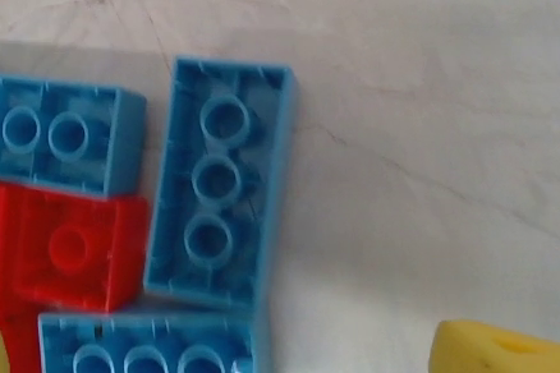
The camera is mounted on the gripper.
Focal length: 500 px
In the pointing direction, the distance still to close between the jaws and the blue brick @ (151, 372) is 3 cm.
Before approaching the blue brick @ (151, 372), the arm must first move 2 cm to the left and 4 cm down.
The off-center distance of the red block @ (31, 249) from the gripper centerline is 5 cm to the left.
